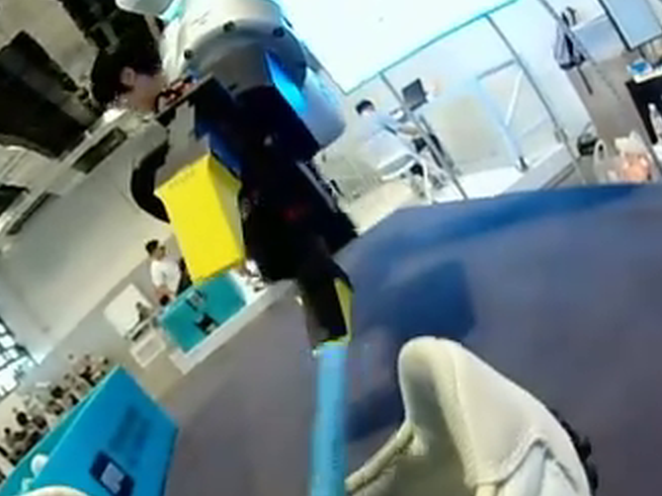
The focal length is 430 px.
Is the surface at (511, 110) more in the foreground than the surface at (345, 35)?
no

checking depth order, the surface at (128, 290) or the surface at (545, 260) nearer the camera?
surface at (545, 260)

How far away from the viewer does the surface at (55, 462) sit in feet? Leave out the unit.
1.0

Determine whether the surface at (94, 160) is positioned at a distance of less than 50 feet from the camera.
yes

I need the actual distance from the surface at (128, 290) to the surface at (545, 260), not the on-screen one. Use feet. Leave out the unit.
21.1

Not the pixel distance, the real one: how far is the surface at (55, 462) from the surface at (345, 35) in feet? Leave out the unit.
6.4

